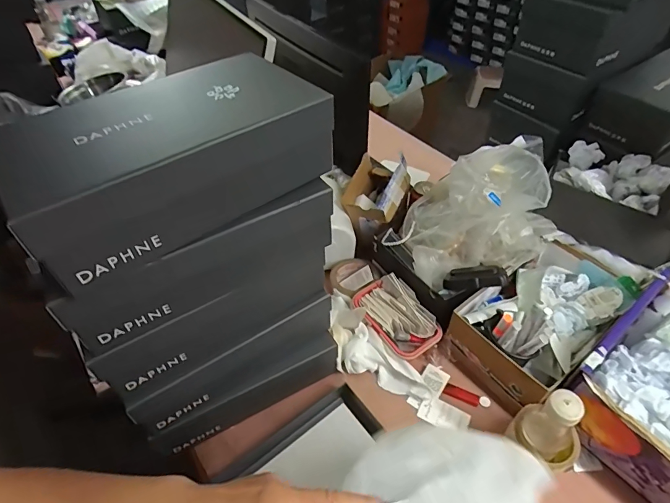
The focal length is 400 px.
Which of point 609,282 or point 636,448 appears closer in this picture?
point 636,448

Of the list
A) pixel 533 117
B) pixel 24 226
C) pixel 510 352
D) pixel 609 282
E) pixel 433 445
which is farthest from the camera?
pixel 533 117

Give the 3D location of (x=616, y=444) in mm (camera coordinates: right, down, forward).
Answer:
(397, 272, 559)

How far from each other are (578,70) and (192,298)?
841 millimetres

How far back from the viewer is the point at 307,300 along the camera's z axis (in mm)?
601

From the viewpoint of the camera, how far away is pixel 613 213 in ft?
2.346

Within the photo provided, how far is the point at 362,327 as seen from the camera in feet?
2.423

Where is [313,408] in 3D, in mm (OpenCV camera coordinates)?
(-34, 260, 671)

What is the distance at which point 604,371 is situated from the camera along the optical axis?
0.579 metres

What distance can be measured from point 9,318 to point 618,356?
1851 mm

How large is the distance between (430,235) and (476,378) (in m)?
0.268

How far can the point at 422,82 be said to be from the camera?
81.34 inches

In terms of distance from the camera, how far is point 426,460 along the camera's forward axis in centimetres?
42.3

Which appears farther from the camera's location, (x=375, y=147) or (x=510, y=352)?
(x=375, y=147)

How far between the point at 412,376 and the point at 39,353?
53.73 inches

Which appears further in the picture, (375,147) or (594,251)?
(375,147)

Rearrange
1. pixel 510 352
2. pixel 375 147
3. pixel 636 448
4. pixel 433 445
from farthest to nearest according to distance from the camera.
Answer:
pixel 375 147 → pixel 510 352 → pixel 636 448 → pixel 433 445

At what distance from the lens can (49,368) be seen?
139.4 centimetres

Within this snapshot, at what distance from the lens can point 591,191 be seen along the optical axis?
70.4 centimetres

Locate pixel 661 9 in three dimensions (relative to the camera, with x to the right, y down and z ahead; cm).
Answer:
(64.4, -47.6, 78.0)

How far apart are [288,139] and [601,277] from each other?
66.0cm

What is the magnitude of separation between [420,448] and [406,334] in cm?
28.4

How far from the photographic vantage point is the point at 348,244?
842 millimetres
